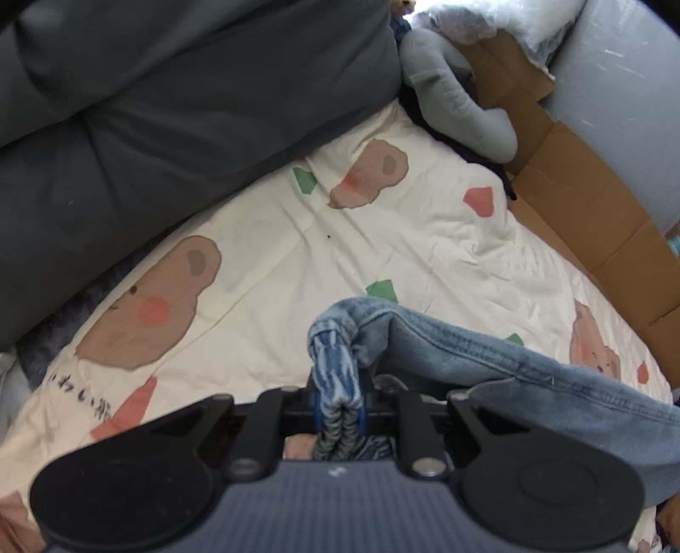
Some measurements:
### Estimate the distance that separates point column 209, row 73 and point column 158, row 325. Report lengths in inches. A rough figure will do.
I'd say 11 in.

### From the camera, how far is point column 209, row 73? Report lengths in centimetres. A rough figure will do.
Looks like 24 cm.

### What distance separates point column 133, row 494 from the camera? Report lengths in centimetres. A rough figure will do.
The camera is 4 cm from point column 133, row 494.

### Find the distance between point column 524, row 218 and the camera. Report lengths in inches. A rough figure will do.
Approximately 23 in.

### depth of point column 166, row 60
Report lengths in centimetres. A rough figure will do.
Somewhere near 19 cm.

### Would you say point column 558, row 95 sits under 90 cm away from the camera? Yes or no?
Yes

